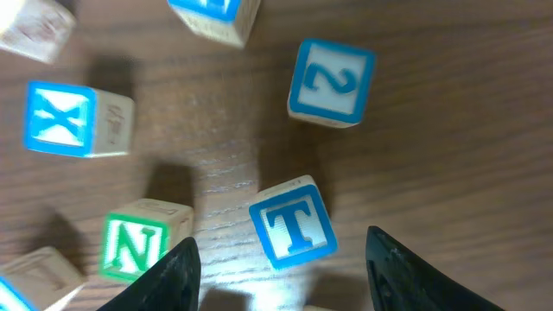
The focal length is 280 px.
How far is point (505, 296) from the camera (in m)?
0.142
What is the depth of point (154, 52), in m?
0.149
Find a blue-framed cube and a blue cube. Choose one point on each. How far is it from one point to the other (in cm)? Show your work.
Blue-framed cube: pixel (60, 121), depth ≈ 12.1 cm
Blue cube: pixel (334, 65), depth ≈ 11.4 cm
Gap in the image plane ≈ 11.9 cm
Depth gap = 12.1 - 11.4 = 0.7 cm
Total distance = √(gap in the image plane² + depth gap²) = √(11.9² + 0.7²) = 11.9 cm
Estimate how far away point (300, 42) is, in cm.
14.4
